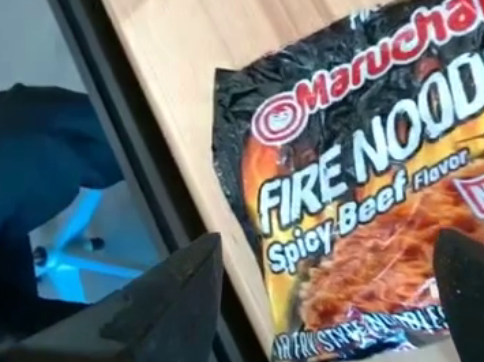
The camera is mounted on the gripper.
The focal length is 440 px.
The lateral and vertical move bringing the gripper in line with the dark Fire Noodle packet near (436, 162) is 31 millimetres right and 17 millimetres up.
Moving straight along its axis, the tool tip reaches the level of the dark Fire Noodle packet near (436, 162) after 19 millimetres.
